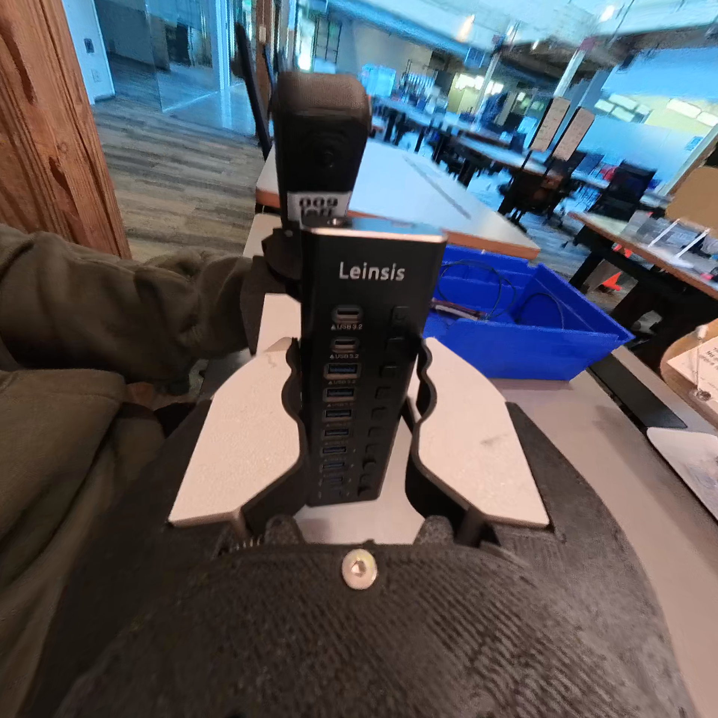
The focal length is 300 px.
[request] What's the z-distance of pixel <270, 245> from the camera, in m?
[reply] Approximately 0.190 m
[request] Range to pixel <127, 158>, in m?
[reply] Approximately 2.629 m
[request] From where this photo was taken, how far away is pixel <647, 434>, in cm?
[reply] Approximately 42.9 cm
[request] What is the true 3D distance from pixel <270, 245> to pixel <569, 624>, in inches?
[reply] Approximately 8.0 in
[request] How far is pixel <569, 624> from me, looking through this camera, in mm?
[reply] Approximately 44 mm
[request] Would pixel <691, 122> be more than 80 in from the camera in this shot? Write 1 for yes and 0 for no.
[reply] 1
